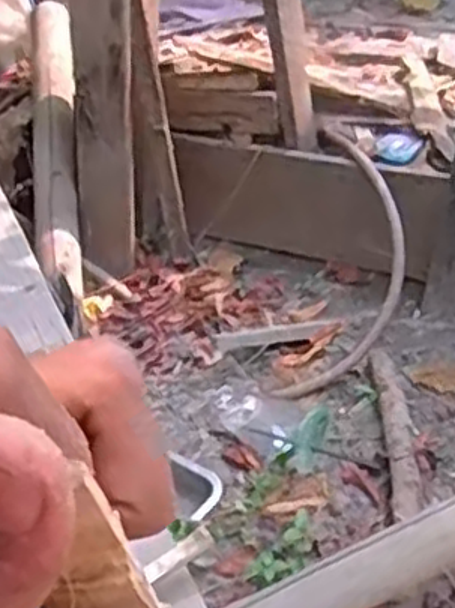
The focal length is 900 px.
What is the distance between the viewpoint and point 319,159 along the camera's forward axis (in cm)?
151.5

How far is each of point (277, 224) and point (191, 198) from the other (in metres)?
0.18

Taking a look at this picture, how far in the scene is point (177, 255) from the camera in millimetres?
1655

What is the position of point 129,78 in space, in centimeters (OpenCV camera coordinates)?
(-16.3, -37.6, 150.2)

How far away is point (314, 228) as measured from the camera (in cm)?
156.0

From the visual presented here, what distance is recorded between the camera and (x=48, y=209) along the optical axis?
1579 mm

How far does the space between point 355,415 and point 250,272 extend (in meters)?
0.41

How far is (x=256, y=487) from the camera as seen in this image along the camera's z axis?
3.859 feet

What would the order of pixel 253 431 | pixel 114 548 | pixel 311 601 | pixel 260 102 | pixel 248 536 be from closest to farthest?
1. pixel 114 548
2. pixel 311 601
3. pixel 248 536
4. pixel 253 431
5. pixel 260 102

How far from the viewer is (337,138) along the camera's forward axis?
1546 mm

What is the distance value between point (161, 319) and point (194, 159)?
1.095ft

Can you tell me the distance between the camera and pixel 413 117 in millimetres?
1530

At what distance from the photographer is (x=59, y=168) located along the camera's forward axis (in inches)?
62.91

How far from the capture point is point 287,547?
3.551 ft

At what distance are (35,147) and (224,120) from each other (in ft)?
1.17

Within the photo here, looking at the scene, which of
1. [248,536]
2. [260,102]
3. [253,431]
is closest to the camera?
[248,536]

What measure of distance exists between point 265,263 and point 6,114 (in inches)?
25.07

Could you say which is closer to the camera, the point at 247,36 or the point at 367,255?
the point at 367,255

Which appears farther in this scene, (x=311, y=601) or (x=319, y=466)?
(x=319, y=466)

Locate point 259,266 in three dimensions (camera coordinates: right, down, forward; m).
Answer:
(0.056, -0.067, 1.610)

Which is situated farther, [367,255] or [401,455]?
[367,255]

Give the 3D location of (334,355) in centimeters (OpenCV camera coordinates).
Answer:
(16.1, 7.7, 136.2)

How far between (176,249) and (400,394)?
569mm
